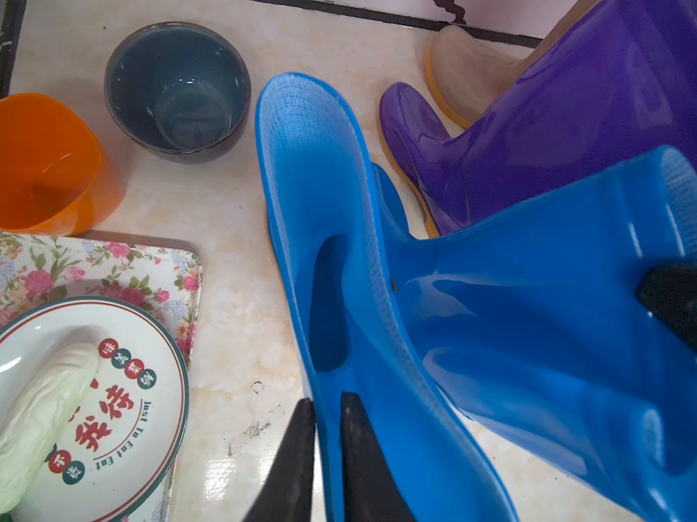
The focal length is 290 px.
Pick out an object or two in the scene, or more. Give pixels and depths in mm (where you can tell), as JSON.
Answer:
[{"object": "blue boot", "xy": [310, 180]}, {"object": "orange cup", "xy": [20, 158], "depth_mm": 264}, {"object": "floral tray", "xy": [83, 266], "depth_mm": 291}, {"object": "bowl", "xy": [178, 90], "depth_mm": 322}, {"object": "plate", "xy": [38, 334], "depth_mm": 260}]

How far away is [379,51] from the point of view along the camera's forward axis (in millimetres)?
422

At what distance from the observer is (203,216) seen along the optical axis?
13.05 inches

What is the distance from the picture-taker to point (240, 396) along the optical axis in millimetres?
320

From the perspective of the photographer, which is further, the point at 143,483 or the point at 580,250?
the point at 143,483

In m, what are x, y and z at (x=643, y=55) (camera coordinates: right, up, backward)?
(0.153, 0.101, -0.163)

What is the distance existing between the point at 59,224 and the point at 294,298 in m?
0.29

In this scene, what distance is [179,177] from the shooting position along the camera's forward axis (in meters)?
0.33

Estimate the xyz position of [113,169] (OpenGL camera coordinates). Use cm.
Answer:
(-24.7, 9.0, -28.2)

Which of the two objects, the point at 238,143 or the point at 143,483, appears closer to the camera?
the point at 143,483

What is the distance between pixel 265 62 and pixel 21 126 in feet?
0.89

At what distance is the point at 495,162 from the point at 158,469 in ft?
1.34

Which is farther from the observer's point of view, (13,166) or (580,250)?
(13,166)

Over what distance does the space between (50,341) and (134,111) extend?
23.3 cm

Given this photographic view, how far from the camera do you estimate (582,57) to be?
7.25 inches

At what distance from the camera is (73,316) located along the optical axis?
269mm

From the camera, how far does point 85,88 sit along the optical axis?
0.31 metres

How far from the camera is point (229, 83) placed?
31.8cm
